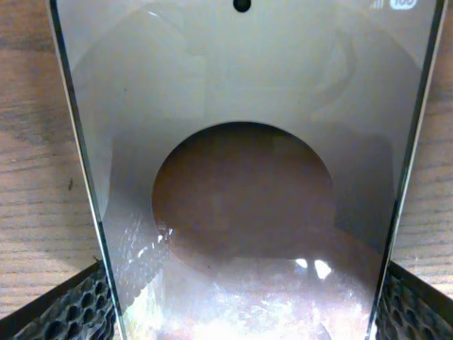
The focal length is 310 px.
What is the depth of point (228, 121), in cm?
7.0
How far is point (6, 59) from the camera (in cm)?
7.1
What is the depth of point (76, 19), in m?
0.064
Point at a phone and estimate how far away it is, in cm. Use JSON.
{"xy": [246, 100], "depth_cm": 6.8}
